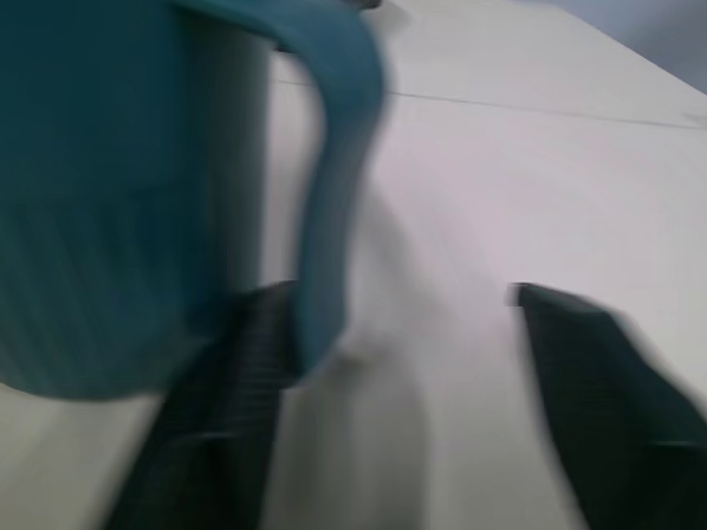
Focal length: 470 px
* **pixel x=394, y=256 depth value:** 0.165 m.
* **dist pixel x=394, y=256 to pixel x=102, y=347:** 0.099 m.
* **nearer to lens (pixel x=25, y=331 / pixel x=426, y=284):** Pixel x=25, y=331.
